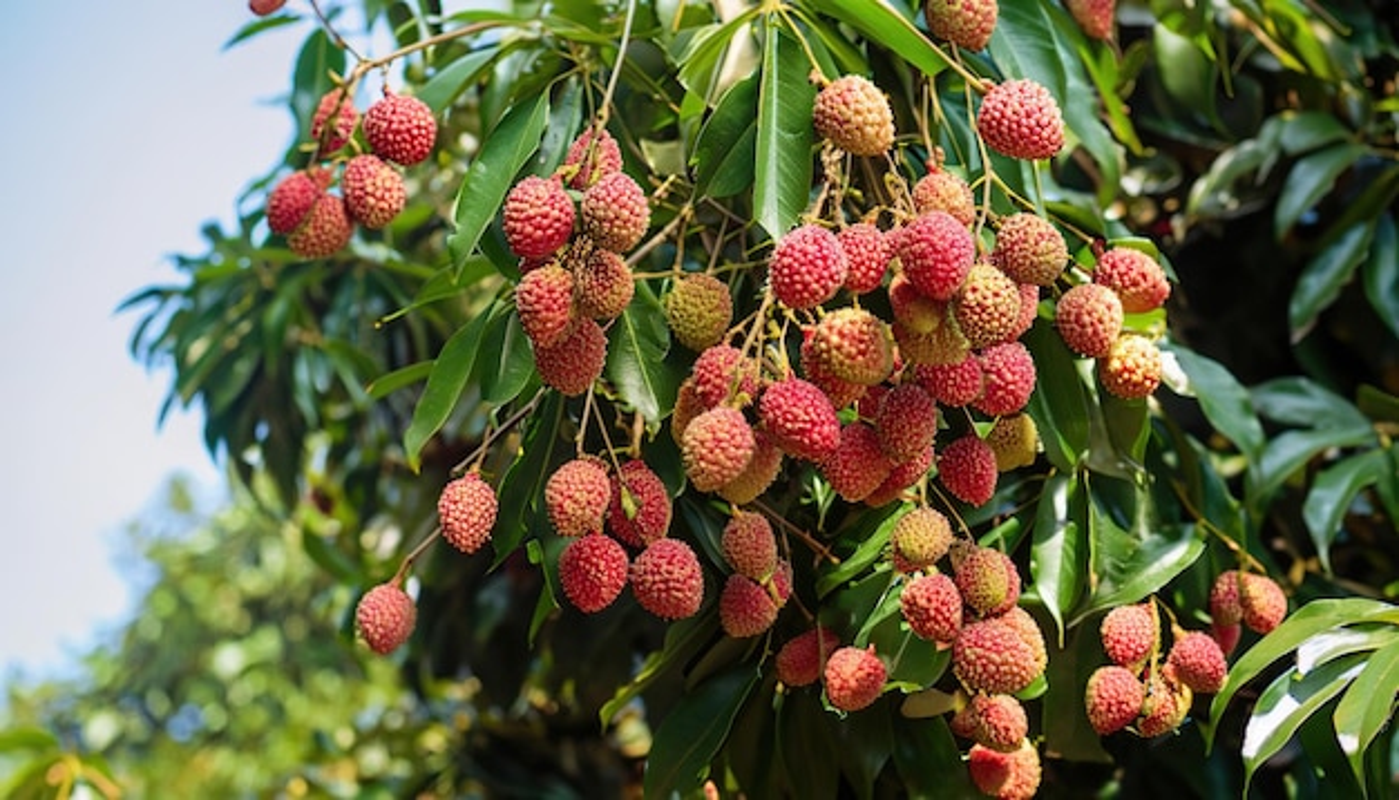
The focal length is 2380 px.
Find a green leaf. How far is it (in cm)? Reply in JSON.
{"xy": [783, 132], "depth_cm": 93.2}
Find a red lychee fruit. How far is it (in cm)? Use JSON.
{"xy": [1022, 121], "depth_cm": 91.0}
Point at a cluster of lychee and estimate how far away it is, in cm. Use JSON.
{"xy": [575, 258], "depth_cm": 89.3}
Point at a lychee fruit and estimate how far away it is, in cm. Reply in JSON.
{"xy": [854, 117], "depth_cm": 90.2}
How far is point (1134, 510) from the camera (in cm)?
108.9
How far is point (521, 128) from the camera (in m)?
0.98
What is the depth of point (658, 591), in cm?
92.0
